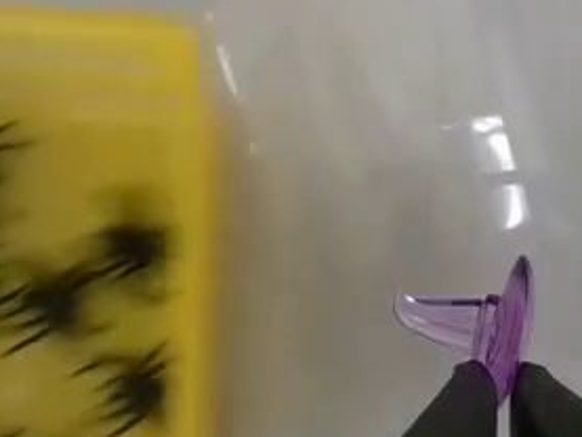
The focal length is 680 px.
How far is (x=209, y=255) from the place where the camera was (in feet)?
0.65

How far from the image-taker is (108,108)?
0.658 ft

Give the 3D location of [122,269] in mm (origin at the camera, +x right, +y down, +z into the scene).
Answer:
(-45, 15, 202)

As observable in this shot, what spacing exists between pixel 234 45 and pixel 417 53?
51 mm

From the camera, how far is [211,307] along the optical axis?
0.20 m

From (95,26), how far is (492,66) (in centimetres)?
10.1

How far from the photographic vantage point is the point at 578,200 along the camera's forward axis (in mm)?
182

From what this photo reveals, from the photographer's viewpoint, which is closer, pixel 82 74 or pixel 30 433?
pixel 82 74

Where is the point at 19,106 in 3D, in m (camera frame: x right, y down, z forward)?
(-0.070, -0.029, 0.205)

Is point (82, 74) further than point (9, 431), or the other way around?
point (9, 431)

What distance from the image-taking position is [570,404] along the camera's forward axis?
8.2 centimetres

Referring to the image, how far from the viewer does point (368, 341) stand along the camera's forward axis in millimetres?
193

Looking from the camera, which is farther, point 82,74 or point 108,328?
point 108,328

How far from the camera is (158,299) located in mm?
200

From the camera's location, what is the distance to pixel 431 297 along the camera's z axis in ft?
0.62

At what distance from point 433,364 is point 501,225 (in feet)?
0.14

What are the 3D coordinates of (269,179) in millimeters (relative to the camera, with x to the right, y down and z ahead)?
(-5, -11, 198)

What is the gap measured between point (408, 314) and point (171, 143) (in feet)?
0.26

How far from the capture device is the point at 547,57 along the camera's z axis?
0.602ft

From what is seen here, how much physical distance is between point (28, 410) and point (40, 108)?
84mm

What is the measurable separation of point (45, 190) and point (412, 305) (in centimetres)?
10.6
